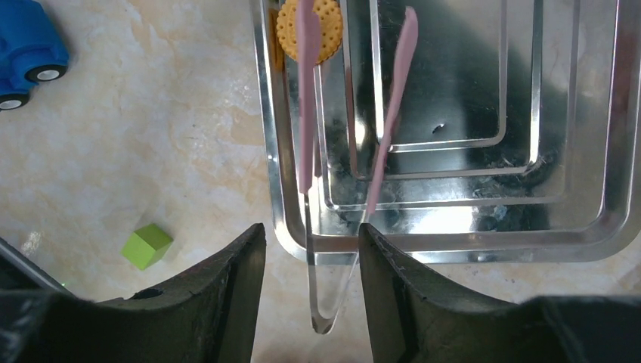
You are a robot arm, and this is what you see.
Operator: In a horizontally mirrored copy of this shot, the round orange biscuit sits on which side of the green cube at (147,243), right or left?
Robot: left
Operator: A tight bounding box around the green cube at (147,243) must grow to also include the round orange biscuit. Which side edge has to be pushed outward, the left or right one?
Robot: right
